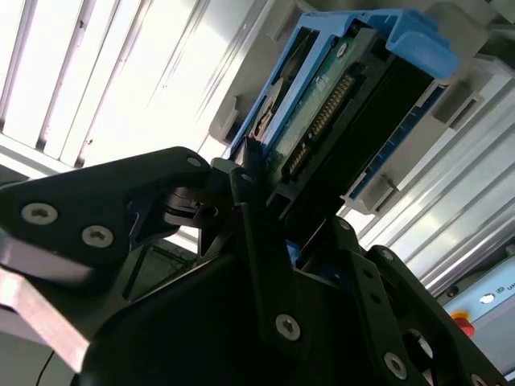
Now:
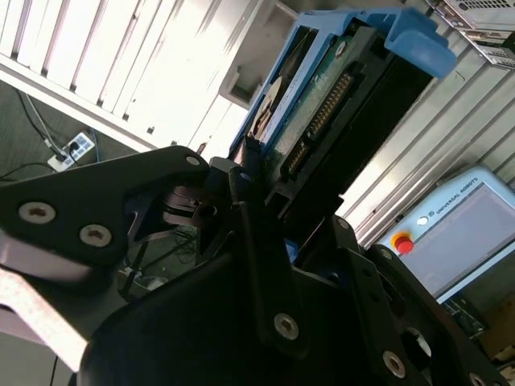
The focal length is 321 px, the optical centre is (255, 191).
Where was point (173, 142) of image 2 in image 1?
hidden
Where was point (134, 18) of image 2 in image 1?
[82, 25]
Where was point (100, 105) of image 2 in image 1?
[41, 149]
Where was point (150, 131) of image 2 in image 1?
hidden
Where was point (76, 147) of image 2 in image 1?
hidden
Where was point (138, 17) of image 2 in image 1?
[86, 24]
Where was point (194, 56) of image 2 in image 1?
[173, 80]
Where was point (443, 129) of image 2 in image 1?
out of view
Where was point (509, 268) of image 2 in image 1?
out of view
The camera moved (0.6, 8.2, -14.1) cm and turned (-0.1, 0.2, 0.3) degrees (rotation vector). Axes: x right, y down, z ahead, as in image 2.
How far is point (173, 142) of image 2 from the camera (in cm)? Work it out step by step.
Match in image 1: hidden, so can't triangulate
Depth by eye: about 50.2 cm
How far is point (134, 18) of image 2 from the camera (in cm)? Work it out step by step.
Match in image 1: (82, 25)
Lens distortion: small
Corrected for the turn = (82, 25) rotated by (0.1, -0.2, -0.3) degrees = (80, 25)
Parallax in x = 80 - 134 = -54 px
Pixels from centre = 80 - 255 = -175 px
Depth = (focal length * move right - pixels from centre * move ahead) / parallax = (321 * 0.6 - (-175) * (-14.1)) / (-54) = (192.6 - 2467.5) / (-54) = -2274.9 / (-54) = 42.1 cm
